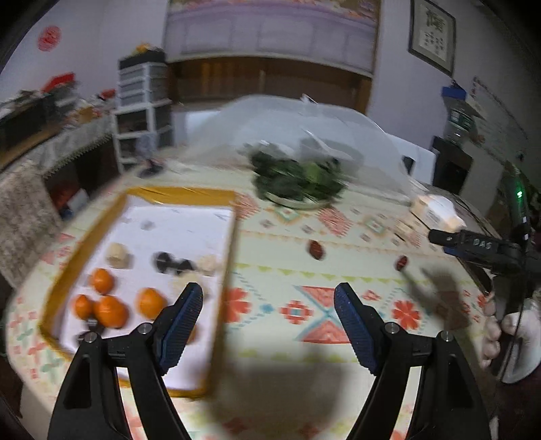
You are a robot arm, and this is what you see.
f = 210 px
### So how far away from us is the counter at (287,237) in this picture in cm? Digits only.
34.2

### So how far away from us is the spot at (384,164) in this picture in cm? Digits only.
49.0

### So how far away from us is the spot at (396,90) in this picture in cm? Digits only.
106.7

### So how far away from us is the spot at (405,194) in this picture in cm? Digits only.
47.6

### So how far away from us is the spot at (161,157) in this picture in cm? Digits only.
58.7

